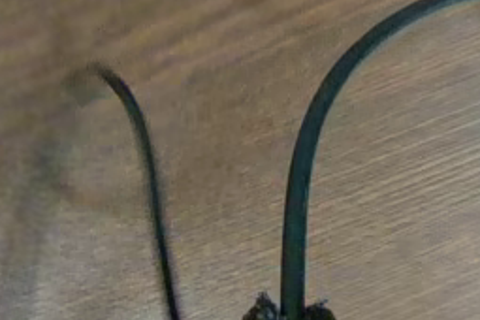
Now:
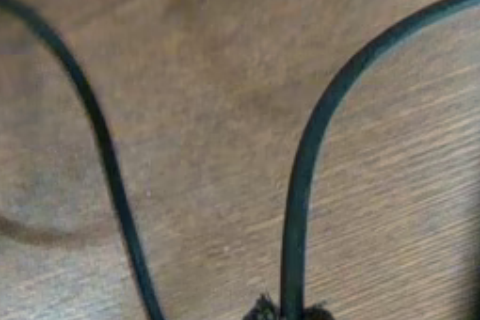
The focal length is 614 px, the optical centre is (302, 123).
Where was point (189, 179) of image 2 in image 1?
[205, 214]
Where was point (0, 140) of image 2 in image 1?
[55, 183]
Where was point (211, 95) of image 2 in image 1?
[225, 144]
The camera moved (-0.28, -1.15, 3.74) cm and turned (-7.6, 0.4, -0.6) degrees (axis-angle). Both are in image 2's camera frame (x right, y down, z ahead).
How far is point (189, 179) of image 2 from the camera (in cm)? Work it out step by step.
Match in image 1: (205, 214)
Lens distortion: small
With the camera's turn undone = (205, 214) rotated by (7.6, -0.4, 0.6) degrees = (201, 131)
Shift in y = 131 - 179 = -48 px
Pixels from centre = 131 - 123 = 8 px
Depth = (focal length * move down - pixels from centre * move ahead) / shift = (614 * (-1.15) - 8 * 3.74) / (-48) = (-706.1 - 29.92) / (-48) = -736.02 / (-48) = 15.3 cm
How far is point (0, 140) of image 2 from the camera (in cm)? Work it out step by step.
Match in image 1: (55, 183)
Lens distortion: small
With the camera's turn undone = (55, 183) rotated by (7.6, -0.4, 0.6) degrees = (51, 99)
Shift in x = 51 - 0 = 51 px
Pixels from centre = 51 - 302 = -251 px
Depth = (focal length * move right - pixels from centre * move ahead) / shift = (614 * (-0.28) - (-251) * 3.74) / 51 = (-171.92 - (-938.74)) / 51 = 766.82 / 51 = 15.0 cm
